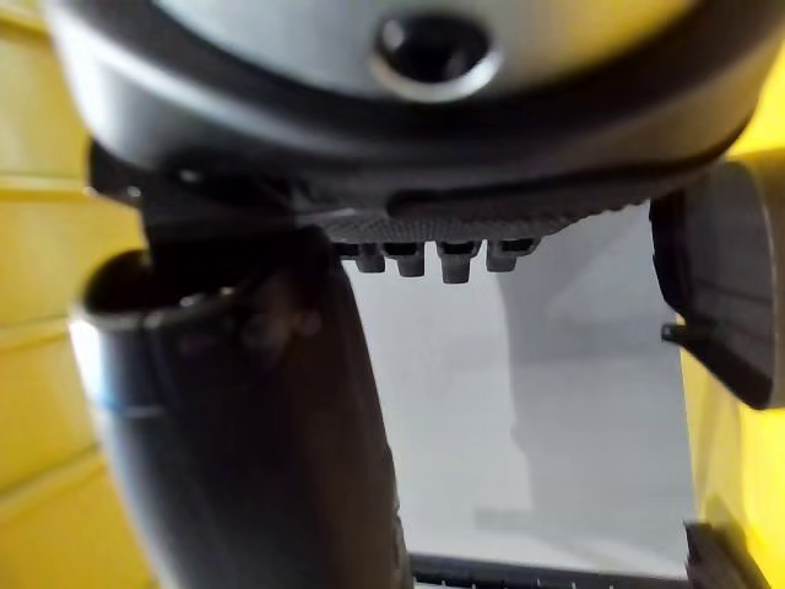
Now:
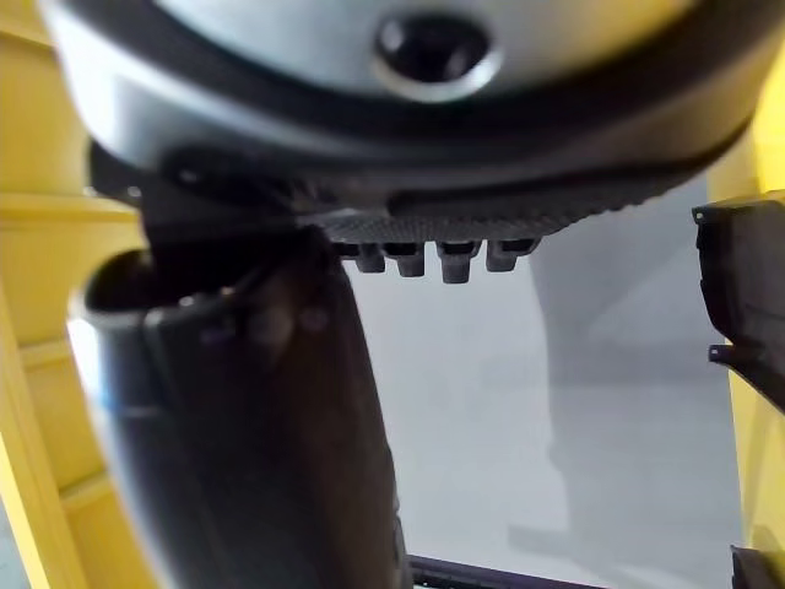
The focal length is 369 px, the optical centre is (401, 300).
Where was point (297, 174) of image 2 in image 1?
on the gripper
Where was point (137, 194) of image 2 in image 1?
on the gripper
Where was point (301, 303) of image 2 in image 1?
on the gripper
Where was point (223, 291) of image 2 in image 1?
on the gripper
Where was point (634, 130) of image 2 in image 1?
on the gripper
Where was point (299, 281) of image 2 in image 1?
on the gripper
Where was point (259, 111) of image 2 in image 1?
moved
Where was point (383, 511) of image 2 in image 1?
on the gripper
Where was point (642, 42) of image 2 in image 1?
on the gripper
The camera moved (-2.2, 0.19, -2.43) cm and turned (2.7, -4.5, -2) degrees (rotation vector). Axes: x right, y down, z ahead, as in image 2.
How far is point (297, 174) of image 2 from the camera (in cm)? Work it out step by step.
Match in image 1: it moves with the camera, so can't triangulate
Depth by eye ≈ 5.8 cm
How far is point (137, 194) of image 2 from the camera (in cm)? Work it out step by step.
Match in image 1: it moves with the camera, so can't triangulate
Depth by eye ≈ 5.8 cm
